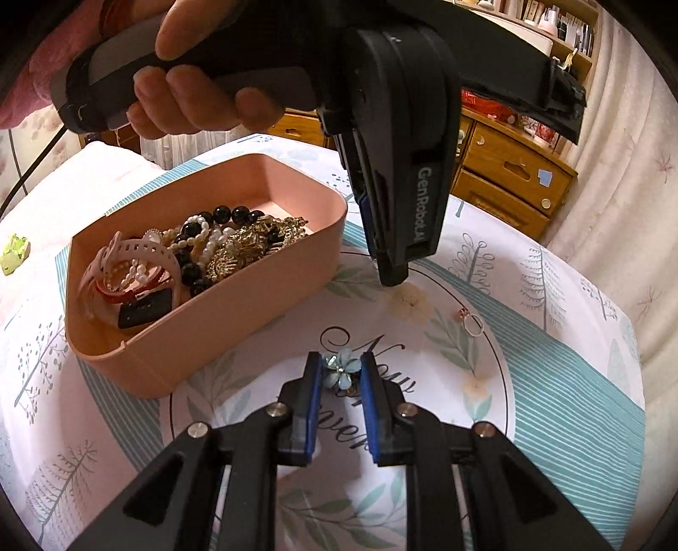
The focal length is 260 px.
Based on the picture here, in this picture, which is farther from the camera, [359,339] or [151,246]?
[359,339]

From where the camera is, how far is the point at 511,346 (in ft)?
0.492

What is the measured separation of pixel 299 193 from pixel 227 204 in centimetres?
6.9

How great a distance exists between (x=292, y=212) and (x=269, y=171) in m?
0.043

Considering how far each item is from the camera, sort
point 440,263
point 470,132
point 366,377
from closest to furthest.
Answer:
point 366,377 → point 440,263 → point 470,132

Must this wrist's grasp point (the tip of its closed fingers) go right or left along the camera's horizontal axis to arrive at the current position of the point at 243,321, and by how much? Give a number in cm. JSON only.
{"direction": "left", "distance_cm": 5.0}

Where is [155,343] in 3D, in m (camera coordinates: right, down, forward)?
(-0.076, 0.022, 0.086)

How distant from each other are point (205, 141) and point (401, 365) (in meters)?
1.441

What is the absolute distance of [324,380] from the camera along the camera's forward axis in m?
0.123

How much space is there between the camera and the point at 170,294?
0.137m

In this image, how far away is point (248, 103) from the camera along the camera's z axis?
0.216ft

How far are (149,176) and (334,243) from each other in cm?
69.5

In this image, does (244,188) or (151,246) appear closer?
(151,246)

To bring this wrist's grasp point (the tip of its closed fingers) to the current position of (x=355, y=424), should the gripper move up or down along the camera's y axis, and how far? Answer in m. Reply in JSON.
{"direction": "down", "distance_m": 0.028}

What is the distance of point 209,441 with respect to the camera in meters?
0.063

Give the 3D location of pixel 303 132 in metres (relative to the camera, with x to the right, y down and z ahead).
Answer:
(-0.147, -0.640, 0.902)

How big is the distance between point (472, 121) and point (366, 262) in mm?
705

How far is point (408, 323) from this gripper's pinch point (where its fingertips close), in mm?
51

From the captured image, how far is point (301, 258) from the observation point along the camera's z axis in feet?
0.425

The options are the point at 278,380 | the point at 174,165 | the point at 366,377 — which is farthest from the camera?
the point at 174,165

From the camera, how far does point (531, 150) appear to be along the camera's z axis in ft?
1.654

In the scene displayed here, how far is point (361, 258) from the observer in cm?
18.7

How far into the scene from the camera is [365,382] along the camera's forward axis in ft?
0.340

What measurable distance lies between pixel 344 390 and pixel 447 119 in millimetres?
121

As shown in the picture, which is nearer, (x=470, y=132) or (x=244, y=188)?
(x=244, y=188)

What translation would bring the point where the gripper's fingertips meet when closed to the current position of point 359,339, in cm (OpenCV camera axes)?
(1.0, -0.9, 1.6)

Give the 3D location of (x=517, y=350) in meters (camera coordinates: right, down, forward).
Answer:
(0.125, 0.042, 0.148)
